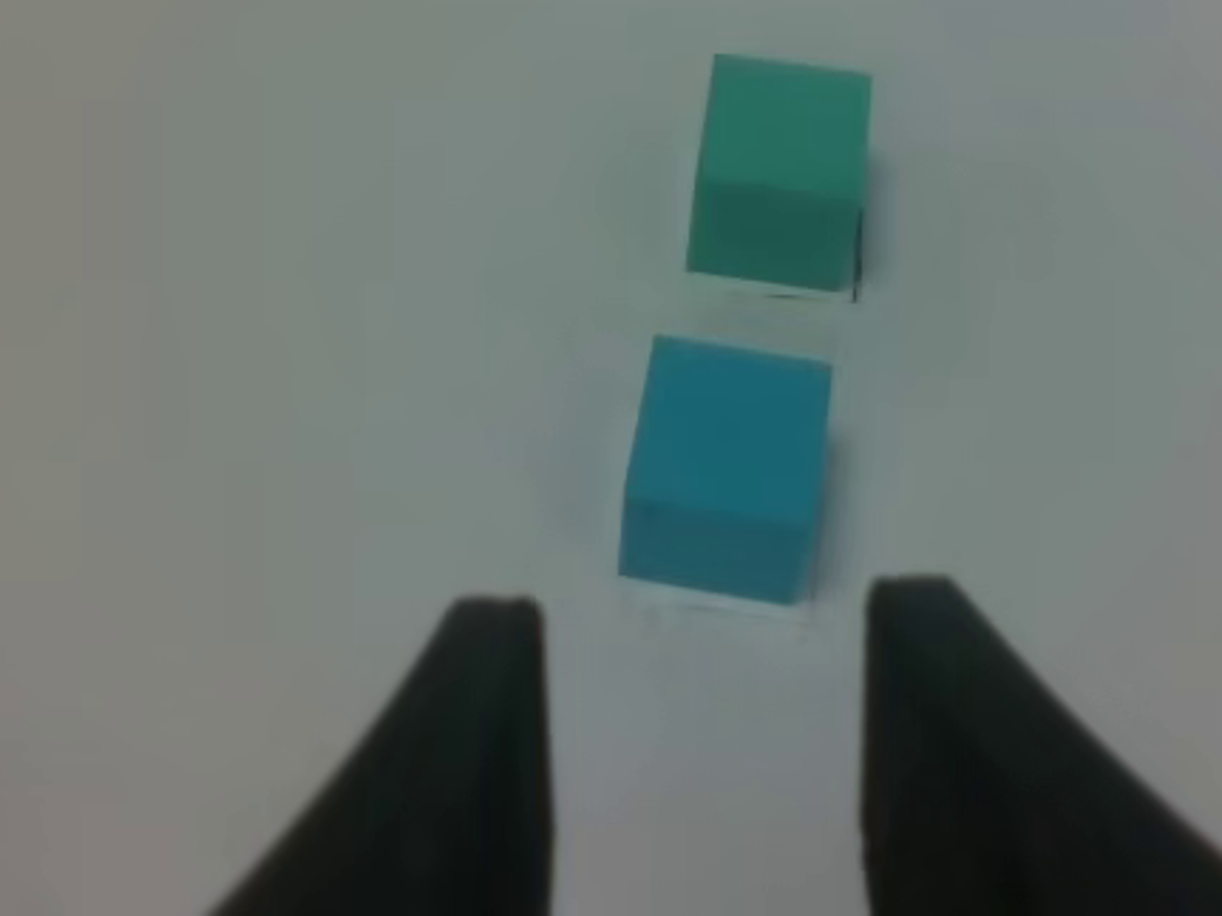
Q1. Does the width of the blue cube at pixel <730, 466> exceed 0.88 in?
A1. yes

Q2. Does the width of the teal-green cube at pixel <783, 165> exceed 1 in?
A2. yes

Q3. How far does the camera sit from the teal-green cube at pixel <783, 165>?
A3. about 16.3 in

